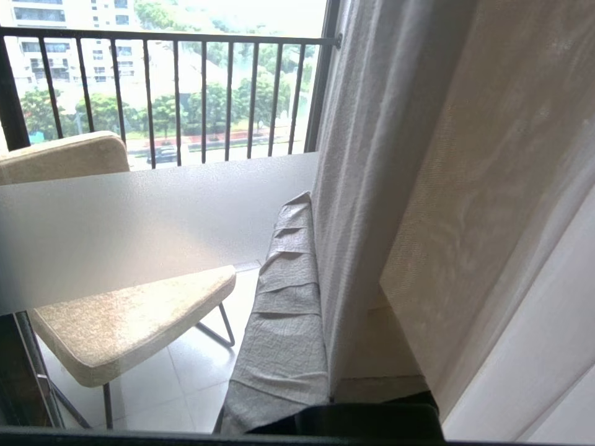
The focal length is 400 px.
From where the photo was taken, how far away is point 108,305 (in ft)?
4.058

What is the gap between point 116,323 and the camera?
117.8 centimetres

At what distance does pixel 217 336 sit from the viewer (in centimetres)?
166.4

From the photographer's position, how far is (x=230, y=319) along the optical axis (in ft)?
5.677

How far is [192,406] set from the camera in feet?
4.600

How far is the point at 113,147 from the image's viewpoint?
139.5 cm

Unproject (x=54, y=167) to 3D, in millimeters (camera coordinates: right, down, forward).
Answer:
(-798, -183, 1281)

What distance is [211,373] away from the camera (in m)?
1.521

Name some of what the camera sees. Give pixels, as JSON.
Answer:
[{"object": "thick cream drape", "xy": [501, 217]}]

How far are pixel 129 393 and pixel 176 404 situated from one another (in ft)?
0.595

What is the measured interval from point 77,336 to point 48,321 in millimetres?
123

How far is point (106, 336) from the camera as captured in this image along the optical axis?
1130 mm

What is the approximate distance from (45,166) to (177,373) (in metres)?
0.870

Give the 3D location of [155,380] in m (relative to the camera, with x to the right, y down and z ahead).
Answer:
(-0.529, 0.585, 1.467)
